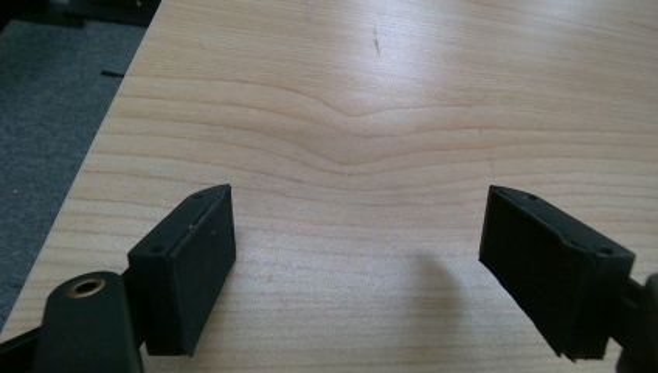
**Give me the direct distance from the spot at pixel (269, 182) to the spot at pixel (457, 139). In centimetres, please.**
8.1 cm

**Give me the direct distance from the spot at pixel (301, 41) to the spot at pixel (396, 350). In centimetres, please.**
13.8 cm

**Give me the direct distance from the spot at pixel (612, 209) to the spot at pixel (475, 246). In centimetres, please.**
6.6 cm

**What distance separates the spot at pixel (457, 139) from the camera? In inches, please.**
5.6 in

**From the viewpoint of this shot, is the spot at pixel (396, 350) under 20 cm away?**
yes

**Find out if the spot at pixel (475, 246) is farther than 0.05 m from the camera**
yes

